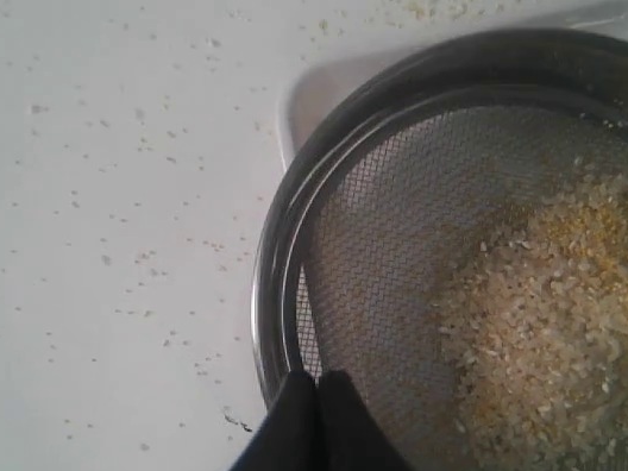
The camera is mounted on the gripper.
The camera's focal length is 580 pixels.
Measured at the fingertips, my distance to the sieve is 19.1 cm.
